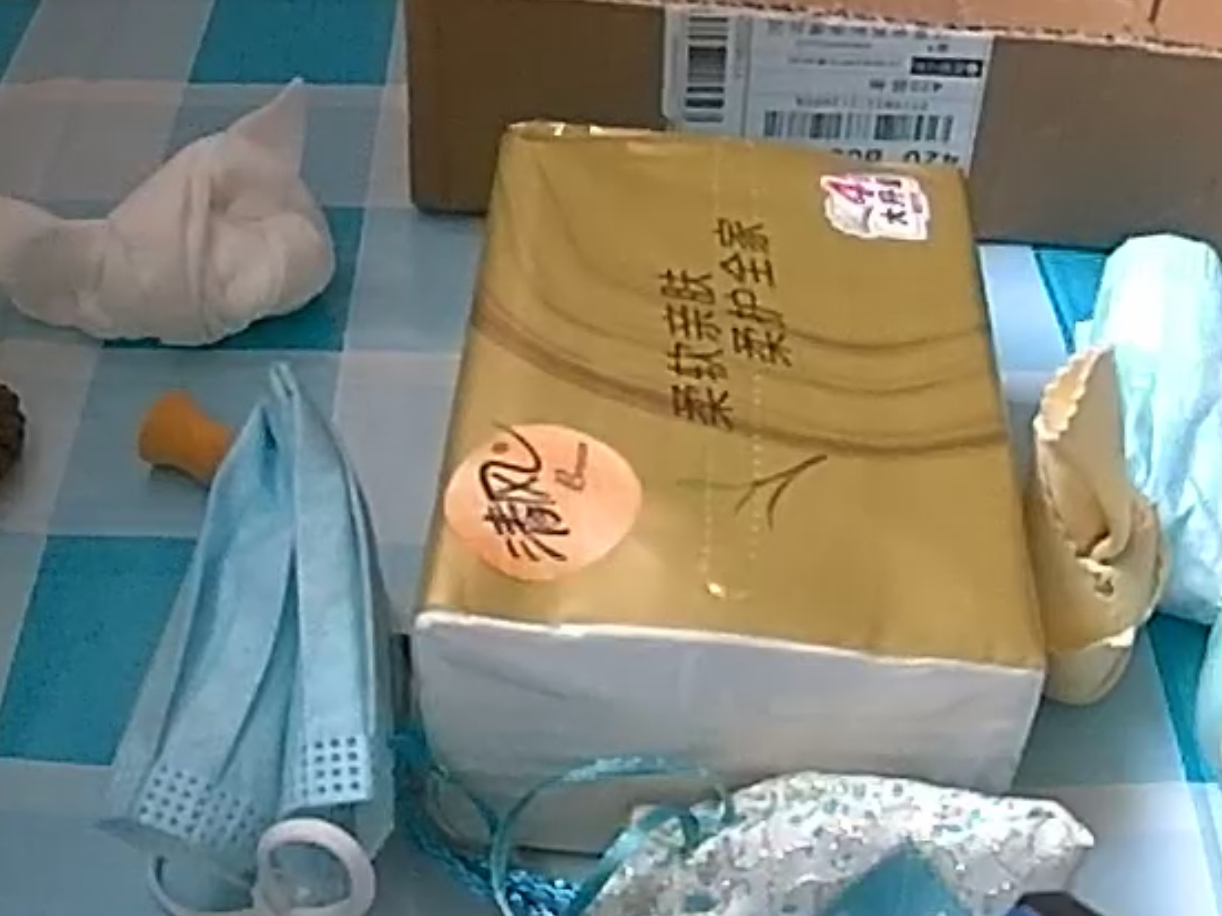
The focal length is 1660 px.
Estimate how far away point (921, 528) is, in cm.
24.4
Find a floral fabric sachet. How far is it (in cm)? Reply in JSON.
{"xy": [815, 879], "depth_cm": 23.5}
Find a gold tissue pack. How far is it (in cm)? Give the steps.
Pixel: (726, 446)
Edge pixels: (441, 477), (1027, 518)
Size in pixels = √((1027 - 441)² + (518 - 477)²) = 587 px
True size ≈ 9.2 cm
Depth = focal length × true size / size in pixels = 1660 × 9.2 / 587 = 26.0 cm
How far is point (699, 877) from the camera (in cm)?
24.2
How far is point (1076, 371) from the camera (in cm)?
24.2
